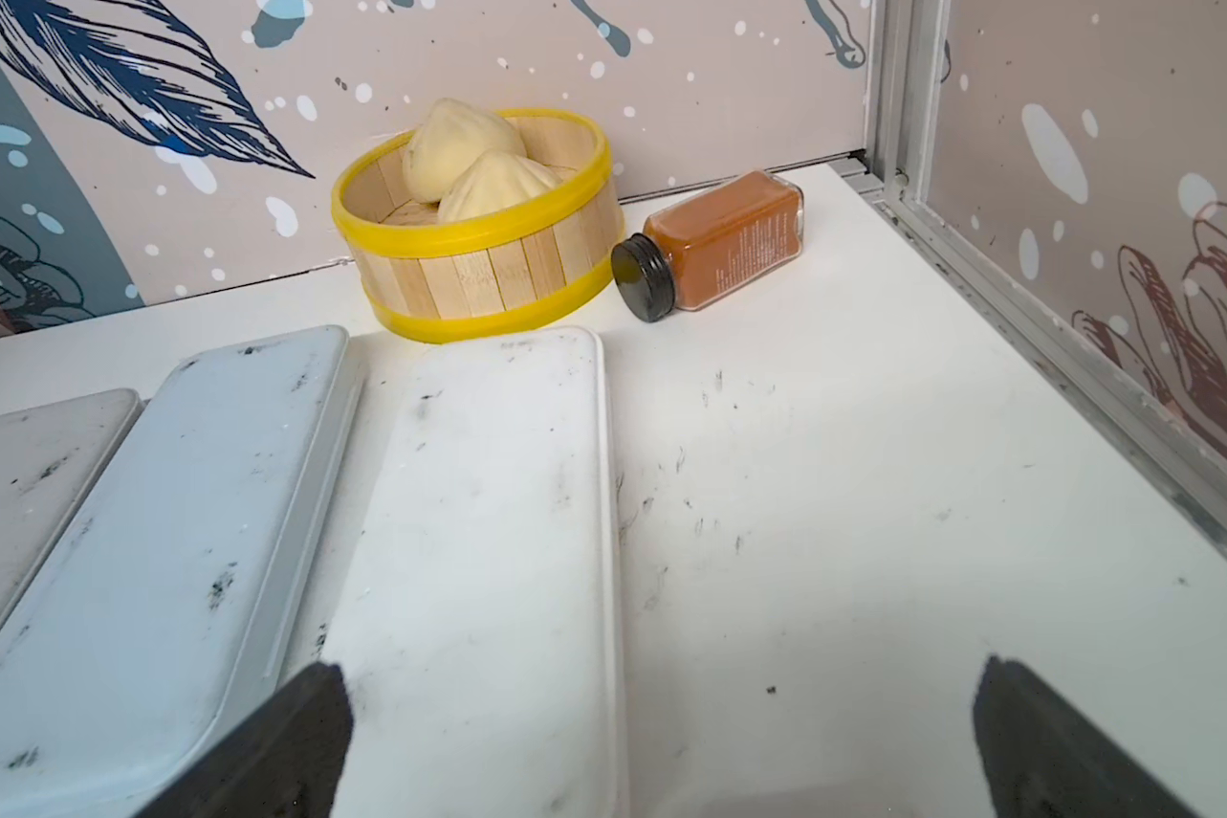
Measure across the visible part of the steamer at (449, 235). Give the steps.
Physical size ≈ 14.5 cm
Edge pixels: (353, 257), (616, 198)
Size in pixels = √((616 − 353)² + (257 − 198)²) = 270 px
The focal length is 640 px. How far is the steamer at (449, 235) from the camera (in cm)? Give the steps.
Distance = focal length × physical size ÷ size in pixels = 640 × 14.5 ÷ 270 = 34.4 cm
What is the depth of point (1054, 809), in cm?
7.9
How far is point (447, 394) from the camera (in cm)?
27.3
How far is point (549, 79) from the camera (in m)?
0.454
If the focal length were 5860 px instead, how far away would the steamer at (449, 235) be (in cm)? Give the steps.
Distance = focal length × physical size ÷ size in pixels = 5860 × 14.5 ÷ 270 = 314.7 cm
